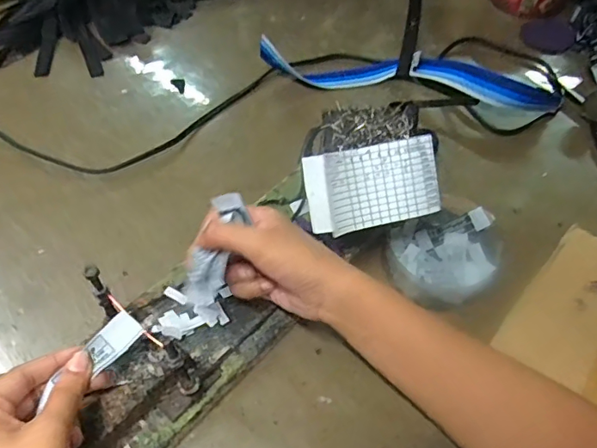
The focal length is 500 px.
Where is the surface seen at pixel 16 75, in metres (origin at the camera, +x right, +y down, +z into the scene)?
(-0.348, -0.183, 0.623)

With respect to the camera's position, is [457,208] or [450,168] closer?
[457,208]

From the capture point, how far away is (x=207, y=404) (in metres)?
0.358

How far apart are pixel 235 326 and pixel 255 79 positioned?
0.344 meters

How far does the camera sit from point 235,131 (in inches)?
22.03

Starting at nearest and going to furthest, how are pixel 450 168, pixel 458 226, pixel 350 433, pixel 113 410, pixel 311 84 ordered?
pixel 113 410
pixel 350 433
pixel 458 226
pixel 450 168
pixel 311 84

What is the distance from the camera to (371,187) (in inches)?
15.12

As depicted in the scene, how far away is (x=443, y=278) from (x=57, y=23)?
1.916 feet

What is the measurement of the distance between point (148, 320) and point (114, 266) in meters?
0.081

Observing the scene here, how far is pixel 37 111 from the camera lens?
58.1 centimetres

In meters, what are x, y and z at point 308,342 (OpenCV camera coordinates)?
(0.008, 0.097, 0.404)

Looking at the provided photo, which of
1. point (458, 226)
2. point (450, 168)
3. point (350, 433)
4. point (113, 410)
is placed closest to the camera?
point (113, 410)

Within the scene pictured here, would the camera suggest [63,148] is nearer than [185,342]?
No

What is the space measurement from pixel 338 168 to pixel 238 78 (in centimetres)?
30.0

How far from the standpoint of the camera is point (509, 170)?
1.802 feet

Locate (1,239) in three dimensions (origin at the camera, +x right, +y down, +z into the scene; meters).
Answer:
(-0.278, 0.015, 0.465)

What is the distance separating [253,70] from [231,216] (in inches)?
13.25

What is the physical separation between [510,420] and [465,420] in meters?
0.027

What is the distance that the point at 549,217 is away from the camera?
0.500 metres

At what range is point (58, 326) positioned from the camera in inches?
16.13

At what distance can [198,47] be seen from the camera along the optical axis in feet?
2.189

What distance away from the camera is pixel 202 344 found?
0.385m

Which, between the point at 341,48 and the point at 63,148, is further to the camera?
the point at 341,48
